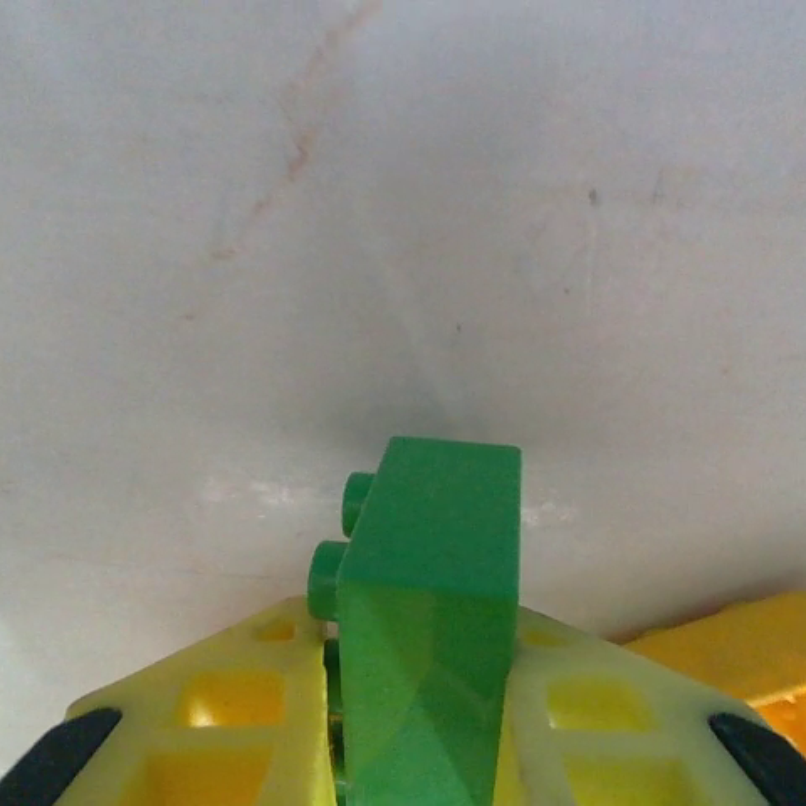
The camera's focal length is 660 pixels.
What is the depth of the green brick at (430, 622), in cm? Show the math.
Real span ≈ 1.9 cm
Edges: (332, 619), (516, 626)
Span in the image = √((516 - 332)² + (626 - 619)²) = 184 px
Distance from the camera = focal length × real span / span in the image = 660 × 1.9 / 184 = 6.8 cm
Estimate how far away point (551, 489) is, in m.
0.116
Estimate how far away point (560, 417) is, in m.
0.110
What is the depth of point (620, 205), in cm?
9.6
